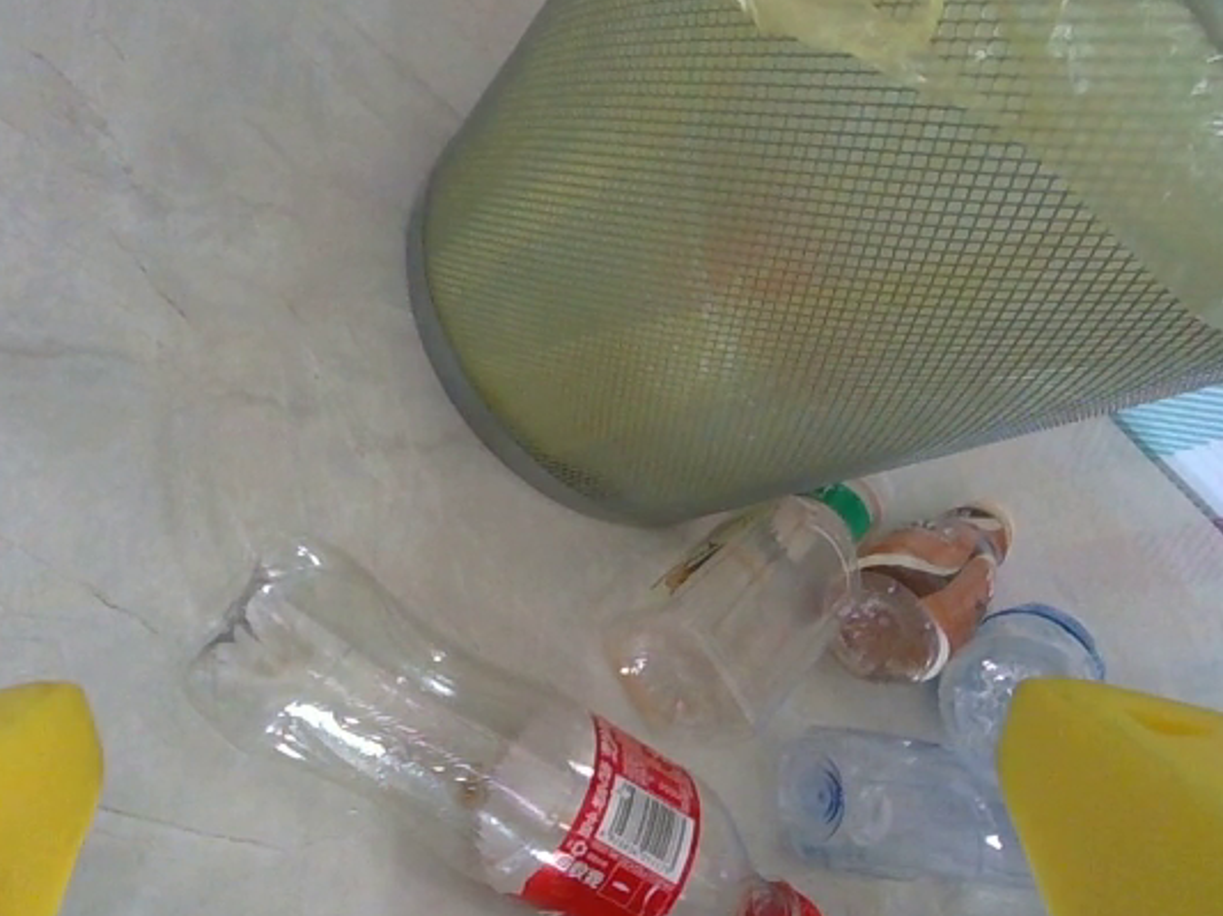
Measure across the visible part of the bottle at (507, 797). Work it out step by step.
Physical size ≈ 6.3 cm
Endpoints: (461, 871), (568, 701)
Size in the image = √((568 - 461)² + (871 - 701)²) = 201 px
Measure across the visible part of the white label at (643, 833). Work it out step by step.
Physical size ≈ 1.9 cm
Endpoints: (630, 857), (663, 801)
Size in the image = √((663 - 630)² + (857 - 801)²) = 65 px
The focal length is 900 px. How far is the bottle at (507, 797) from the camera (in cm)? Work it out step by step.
Depth = focal length · physical size / size in the image = 900 · 6.3 / 201 = 28.2 cm
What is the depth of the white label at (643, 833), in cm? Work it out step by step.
Depth = focal length · physical size / size in the image = 900 · 1.9 / 65 = 26.3 cm
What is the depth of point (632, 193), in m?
0.255
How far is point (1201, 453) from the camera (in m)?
0.694
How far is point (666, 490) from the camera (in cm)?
34.7
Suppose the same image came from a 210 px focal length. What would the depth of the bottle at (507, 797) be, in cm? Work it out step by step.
Depth = focal length · physical size / size in the image = 210 · 6.3 / 201 = 6.6 cm
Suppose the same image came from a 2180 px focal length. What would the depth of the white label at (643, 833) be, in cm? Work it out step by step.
Depth = focal length · physical size / size in the image = 2180 · 1.9 / 65 = 63.7 cm
